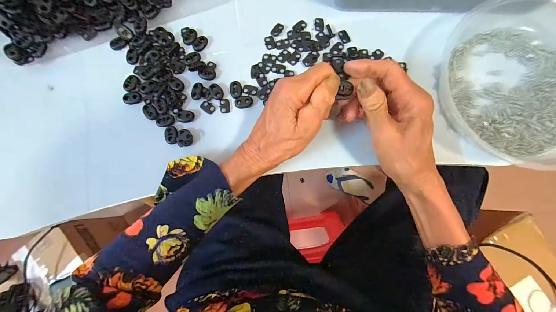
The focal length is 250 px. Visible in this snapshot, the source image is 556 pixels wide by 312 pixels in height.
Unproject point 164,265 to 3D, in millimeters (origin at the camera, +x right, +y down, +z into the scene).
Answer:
(-114, 109, 249)

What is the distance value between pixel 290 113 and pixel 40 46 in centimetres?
33.3

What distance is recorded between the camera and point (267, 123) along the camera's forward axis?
23.8 centimetres

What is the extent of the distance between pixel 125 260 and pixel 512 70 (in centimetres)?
46.7

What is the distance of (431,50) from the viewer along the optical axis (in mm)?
297

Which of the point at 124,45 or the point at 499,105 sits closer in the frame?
the point at 499,105

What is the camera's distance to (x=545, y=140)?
0.895 feet

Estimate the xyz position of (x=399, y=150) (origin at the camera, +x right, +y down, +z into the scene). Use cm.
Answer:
(11.2, -0.5, 23.0)

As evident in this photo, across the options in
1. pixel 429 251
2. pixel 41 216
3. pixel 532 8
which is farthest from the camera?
pixel 41 216

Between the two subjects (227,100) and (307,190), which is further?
(307,190)

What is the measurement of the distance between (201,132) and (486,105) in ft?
1.094

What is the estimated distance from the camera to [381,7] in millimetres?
319

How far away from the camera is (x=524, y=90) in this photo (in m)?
0.284

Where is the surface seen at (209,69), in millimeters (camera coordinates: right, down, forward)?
(-86, -109, 314)

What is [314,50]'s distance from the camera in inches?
12.44

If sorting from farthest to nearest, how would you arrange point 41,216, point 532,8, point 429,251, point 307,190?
point 307,190 → point 41,216 → point 532,8 → point 429,251

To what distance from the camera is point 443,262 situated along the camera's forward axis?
24.8 centimetres

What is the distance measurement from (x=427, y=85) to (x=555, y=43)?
155 millimetres

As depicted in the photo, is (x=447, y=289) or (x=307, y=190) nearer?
(x=447, y=289)

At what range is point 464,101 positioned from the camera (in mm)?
291

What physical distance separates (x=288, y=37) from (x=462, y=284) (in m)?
0.332

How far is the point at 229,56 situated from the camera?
0.319 meters

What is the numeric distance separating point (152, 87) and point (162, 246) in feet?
0.628
